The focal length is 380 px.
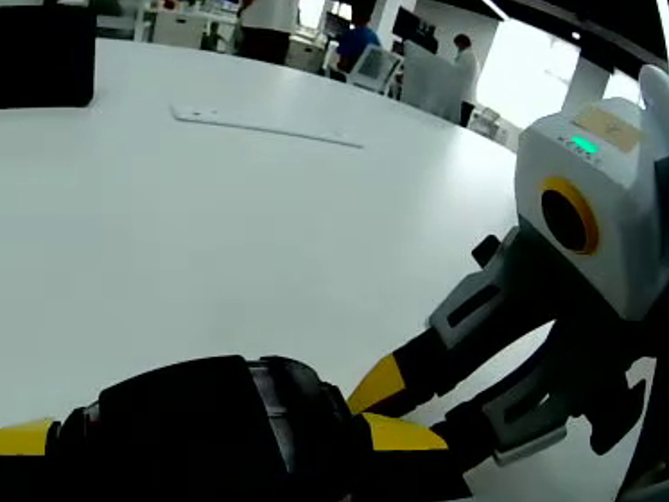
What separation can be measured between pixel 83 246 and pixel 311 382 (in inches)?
7.06

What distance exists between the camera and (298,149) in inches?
18.16

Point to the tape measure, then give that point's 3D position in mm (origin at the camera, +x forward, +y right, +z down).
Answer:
(201, 492), at (64, -24, 51)

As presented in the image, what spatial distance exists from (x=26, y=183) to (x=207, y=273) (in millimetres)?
159

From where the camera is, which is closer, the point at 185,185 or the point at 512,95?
the point at 185,185

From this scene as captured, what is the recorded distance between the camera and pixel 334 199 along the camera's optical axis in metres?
0.382

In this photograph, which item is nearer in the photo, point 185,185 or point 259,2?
point 185,185

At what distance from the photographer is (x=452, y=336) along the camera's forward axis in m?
0.167

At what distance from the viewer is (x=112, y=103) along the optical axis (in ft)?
1.242

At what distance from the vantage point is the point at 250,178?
349 mm

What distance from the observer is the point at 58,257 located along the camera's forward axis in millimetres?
178

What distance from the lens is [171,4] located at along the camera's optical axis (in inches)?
102.33

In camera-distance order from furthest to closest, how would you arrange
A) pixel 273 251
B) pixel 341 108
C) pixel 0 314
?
pixel 341 108 → pixel 273 251 → pixel 0 314

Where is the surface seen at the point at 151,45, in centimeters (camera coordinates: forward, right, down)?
(72.8, -40.1, -49.0)

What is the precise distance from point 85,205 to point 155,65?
492mm

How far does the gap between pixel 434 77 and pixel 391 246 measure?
170.5 cm

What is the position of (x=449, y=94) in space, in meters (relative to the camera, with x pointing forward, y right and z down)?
(1.854, 0.654, -0.800)

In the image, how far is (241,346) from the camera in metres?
0.193
